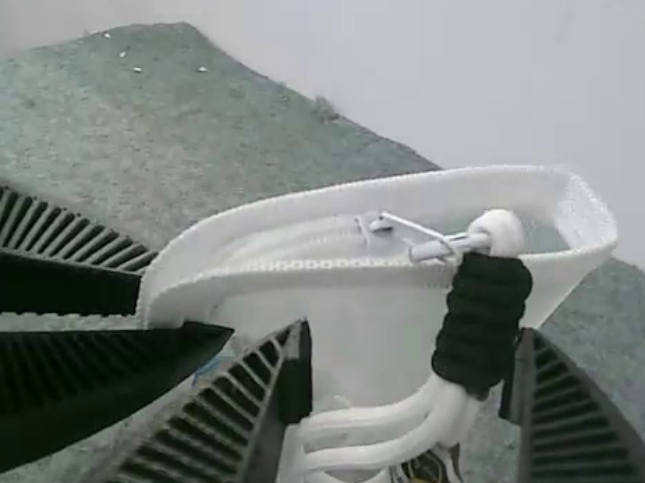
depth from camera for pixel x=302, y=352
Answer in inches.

around 5.0 in

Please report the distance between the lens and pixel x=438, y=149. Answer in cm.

around 59.1 cm

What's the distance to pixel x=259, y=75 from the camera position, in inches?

around 26.2 in

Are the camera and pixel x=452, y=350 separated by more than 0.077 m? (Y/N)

Y

